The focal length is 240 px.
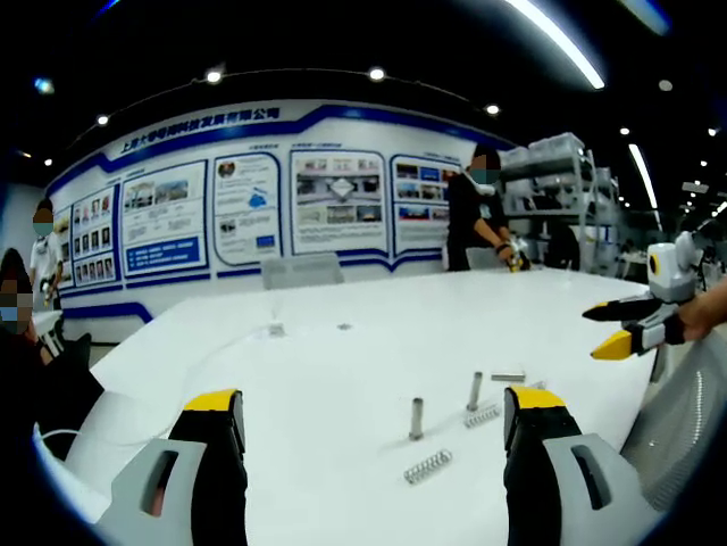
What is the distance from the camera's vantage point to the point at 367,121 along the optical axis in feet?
7.178

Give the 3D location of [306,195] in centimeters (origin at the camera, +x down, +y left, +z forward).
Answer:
(-78.5, 60.9, 212.5)

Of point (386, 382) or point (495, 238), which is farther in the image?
point (495, 238)

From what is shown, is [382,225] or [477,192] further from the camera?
[382,225]

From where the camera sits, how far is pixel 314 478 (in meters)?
0.176

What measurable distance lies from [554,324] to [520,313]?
0.124 m

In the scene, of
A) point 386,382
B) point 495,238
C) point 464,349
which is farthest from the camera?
point 495,238

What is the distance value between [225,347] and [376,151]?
2363 mm

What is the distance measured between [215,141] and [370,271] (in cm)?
212.5

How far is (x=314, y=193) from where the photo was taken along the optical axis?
7.046ft

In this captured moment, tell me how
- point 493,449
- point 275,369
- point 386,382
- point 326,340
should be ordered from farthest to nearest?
point 326,340 → point 275,369 → point 386,382 → point 493,449

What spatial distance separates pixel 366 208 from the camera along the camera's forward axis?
2332mm

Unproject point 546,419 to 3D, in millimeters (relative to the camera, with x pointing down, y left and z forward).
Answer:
(53, -66, 61)

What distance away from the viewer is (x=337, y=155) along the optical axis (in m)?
2.154

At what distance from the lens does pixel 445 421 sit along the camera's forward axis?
0.255 m

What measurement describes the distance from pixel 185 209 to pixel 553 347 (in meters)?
2.678

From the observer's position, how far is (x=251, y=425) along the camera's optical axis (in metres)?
0.244

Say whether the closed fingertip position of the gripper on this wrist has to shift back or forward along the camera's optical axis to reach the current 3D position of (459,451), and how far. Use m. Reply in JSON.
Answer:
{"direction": "forward", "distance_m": 0.086}

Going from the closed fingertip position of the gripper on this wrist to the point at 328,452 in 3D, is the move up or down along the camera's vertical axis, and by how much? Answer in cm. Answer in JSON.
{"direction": "down", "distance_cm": 13.6}

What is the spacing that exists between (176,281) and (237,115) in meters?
1.778

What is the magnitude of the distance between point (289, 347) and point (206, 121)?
2583 millimetres

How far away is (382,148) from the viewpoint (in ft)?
7.487

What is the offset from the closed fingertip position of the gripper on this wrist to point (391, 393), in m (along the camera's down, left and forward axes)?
(0.112, -0.027, 0.214)

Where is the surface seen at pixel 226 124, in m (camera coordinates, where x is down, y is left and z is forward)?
(-1.537, 1.441, 1.725)

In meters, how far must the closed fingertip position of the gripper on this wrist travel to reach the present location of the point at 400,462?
0.161

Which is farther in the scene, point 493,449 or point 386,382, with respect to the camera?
point 386,382

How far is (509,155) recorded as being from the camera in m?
2.233
